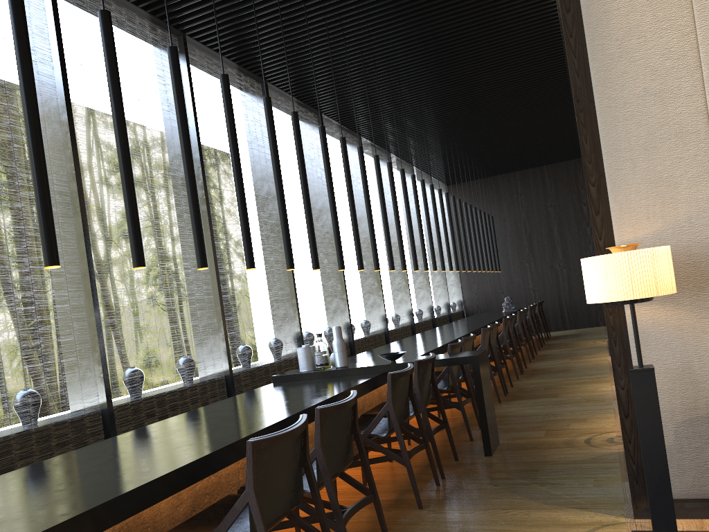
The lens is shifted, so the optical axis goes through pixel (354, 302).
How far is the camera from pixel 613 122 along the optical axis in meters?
3.04

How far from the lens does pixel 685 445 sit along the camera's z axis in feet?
9.80

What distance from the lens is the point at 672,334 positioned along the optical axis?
2.99 meters

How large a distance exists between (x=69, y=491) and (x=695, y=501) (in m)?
2.83

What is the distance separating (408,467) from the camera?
3658mm

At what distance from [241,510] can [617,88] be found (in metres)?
2.62

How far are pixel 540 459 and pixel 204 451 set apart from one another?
2.57 meters

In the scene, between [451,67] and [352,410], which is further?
[451,67]

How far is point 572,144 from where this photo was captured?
41.3ft

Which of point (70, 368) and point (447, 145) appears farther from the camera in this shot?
point (447, 145)

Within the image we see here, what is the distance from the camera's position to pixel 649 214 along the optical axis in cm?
300

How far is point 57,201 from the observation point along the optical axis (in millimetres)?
4273

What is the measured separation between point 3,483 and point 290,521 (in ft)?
4.17

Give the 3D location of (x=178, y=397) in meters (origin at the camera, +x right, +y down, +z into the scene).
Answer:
(-1.42, 0.78, 4.98)

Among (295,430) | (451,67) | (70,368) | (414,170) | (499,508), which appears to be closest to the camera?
(295,430)

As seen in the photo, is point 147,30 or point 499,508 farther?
point 147,30

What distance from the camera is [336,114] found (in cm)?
853

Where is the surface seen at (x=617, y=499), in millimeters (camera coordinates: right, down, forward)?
(1442, 1081, 3356)

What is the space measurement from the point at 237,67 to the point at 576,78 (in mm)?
4359

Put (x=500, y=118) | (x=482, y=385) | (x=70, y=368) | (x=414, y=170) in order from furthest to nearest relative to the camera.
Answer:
(x=414, y=170)
(x=500, y=118)
(x=482, y=385)
(x=70, y=368)

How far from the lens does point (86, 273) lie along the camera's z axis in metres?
4.20

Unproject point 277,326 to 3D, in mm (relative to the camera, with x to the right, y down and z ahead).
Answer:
(-828, 263, 6634)

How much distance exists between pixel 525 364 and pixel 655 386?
642cm
